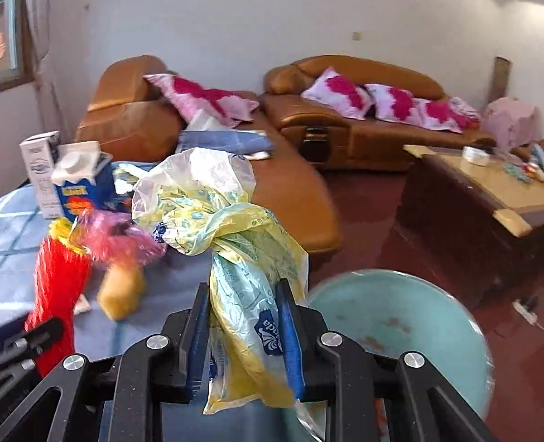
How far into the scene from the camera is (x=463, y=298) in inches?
40.24

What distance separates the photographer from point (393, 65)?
2356 mm

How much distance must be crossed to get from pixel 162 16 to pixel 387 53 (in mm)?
2253

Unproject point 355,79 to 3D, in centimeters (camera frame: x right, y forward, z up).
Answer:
(76.1, 216.2, 123.2)

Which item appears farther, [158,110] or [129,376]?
[158,110]

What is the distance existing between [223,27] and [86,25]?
4.200 ft

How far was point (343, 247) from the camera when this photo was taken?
52.09 inches

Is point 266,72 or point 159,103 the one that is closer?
point 159,103

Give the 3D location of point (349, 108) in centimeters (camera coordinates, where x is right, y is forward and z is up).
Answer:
(59.4, 191.1, 82.6)

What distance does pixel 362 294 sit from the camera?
1.035 ft

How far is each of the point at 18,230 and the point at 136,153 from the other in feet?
2.670

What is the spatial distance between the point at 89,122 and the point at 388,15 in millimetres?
2980

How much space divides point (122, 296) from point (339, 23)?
2.922 metres

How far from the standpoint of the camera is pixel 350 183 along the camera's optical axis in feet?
6.171

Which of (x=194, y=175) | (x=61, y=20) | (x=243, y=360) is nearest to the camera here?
(x=243, y=360)

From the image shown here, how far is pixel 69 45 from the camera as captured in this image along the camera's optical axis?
5.463 ft

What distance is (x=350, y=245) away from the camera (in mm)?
1332

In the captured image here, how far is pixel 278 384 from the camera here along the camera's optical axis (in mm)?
103

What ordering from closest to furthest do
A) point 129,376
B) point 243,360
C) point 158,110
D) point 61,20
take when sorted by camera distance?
point 129,376 < point 243,360 < point 158,110 < point 61,20

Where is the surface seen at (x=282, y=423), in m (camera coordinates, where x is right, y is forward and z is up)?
(0.013, 0.177, -0.157)

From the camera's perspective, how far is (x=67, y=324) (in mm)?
147

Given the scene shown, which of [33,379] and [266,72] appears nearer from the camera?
[33,379]

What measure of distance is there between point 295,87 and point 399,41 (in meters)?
1.532
